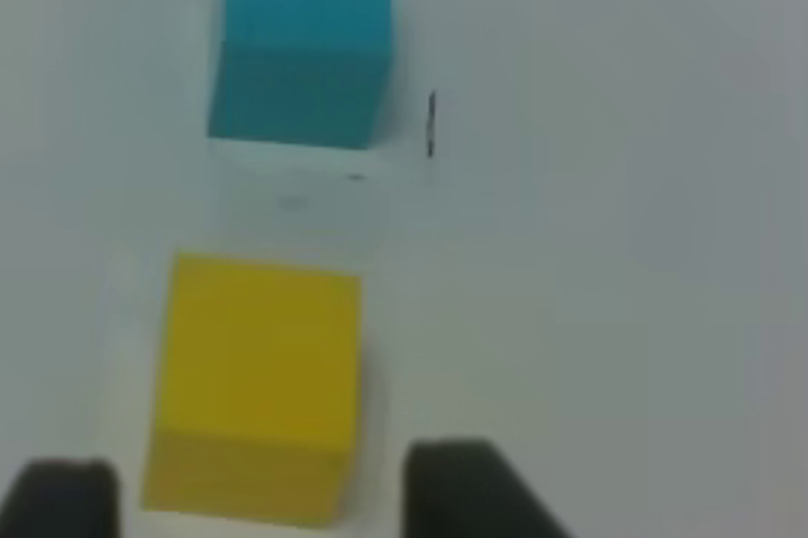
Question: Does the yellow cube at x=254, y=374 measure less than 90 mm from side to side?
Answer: Yes

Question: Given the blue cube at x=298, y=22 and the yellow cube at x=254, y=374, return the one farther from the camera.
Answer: The blue cube

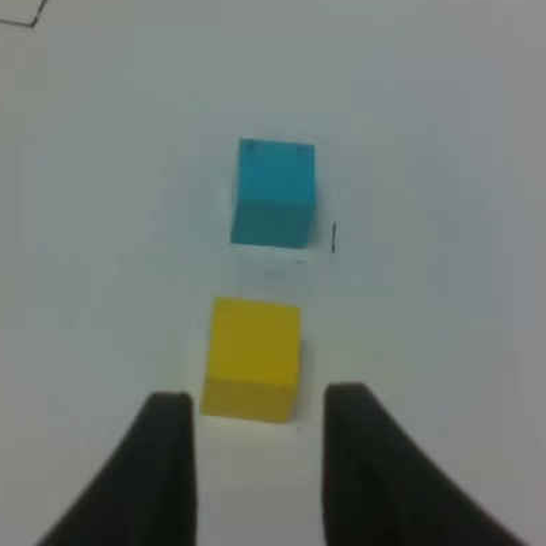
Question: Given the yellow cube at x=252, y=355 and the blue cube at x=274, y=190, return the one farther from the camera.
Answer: The blue cube

